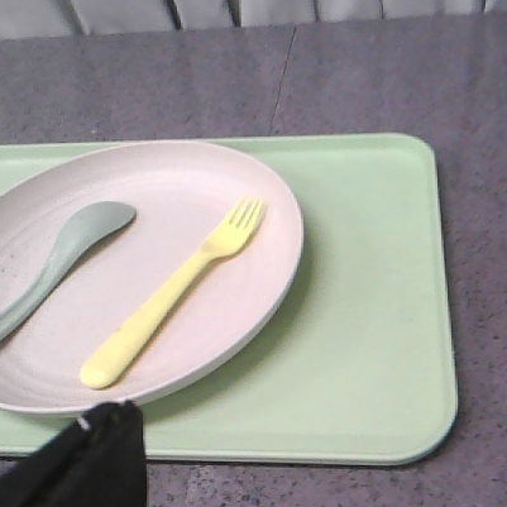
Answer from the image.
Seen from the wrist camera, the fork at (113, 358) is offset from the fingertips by 0.118 meters to the left.
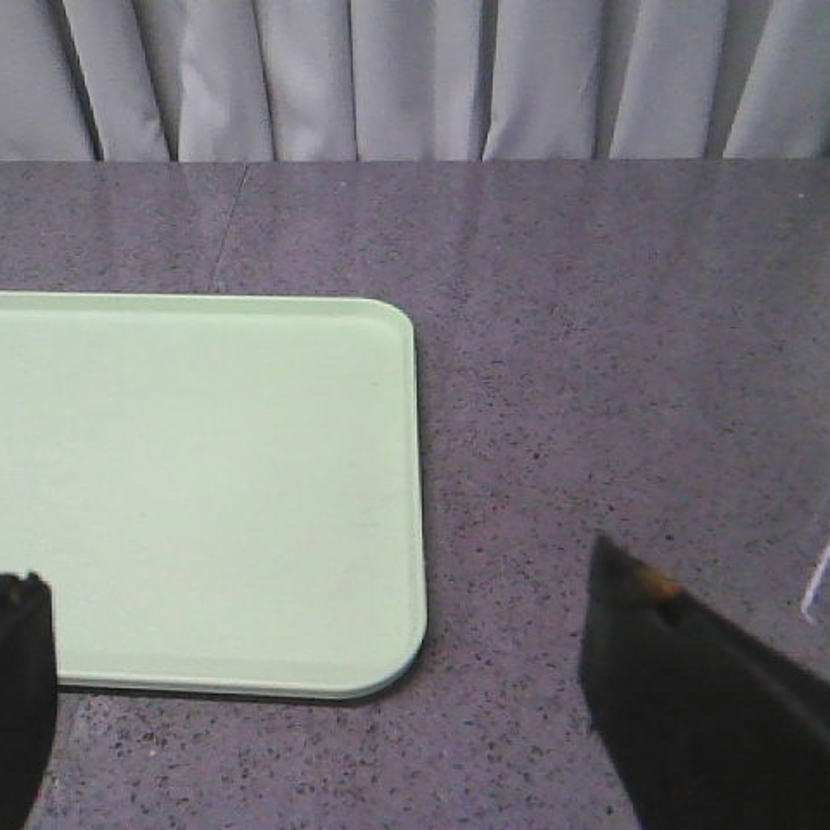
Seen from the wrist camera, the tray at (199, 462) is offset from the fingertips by 0.052 meters to the left.
